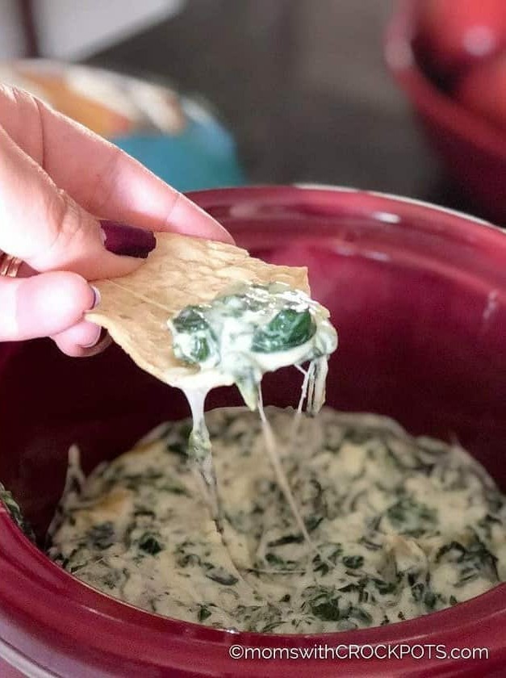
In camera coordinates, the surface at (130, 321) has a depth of 13.3 in.
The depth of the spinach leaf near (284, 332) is 13.2 in.
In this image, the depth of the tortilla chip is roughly 13.9 in.
